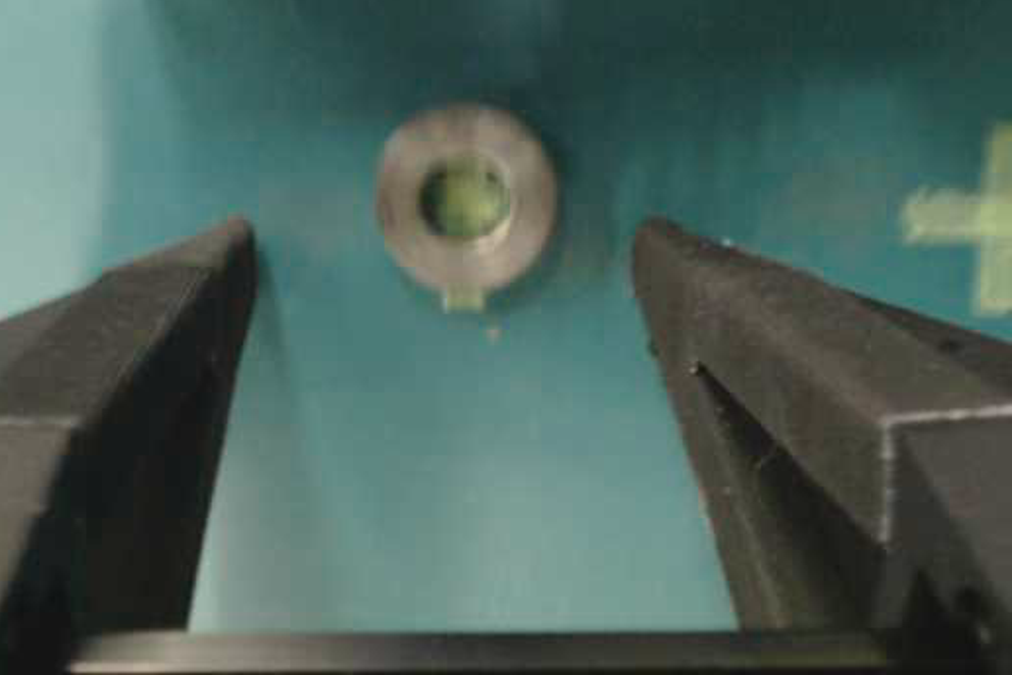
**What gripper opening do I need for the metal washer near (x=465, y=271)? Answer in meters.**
Probably around 0.024 m.

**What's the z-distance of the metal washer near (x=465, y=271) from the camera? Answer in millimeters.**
I'd say 167 mm.

